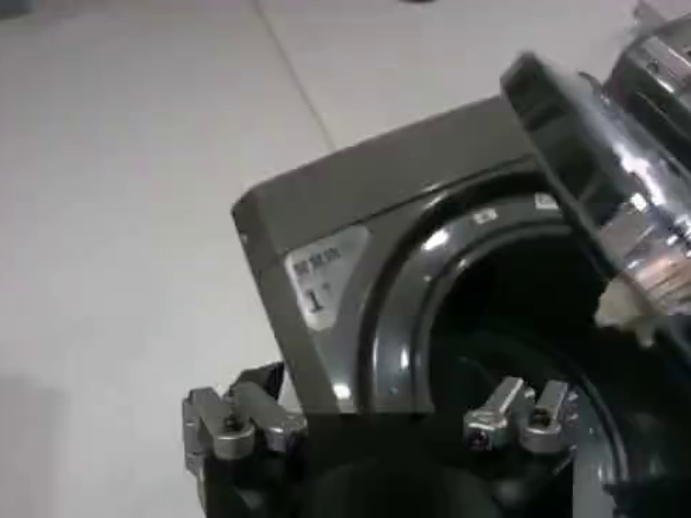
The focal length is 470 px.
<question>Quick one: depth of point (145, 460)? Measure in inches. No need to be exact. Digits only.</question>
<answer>44</answer>
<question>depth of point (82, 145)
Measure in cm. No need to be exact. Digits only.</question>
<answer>162</answer>
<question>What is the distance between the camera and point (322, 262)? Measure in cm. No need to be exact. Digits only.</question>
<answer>63</answer>
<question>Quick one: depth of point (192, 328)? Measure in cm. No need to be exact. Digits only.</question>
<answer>128</answer>
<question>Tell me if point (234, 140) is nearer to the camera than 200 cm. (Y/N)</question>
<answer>Y</answer>
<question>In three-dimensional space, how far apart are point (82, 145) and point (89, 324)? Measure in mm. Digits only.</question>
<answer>696</answer>
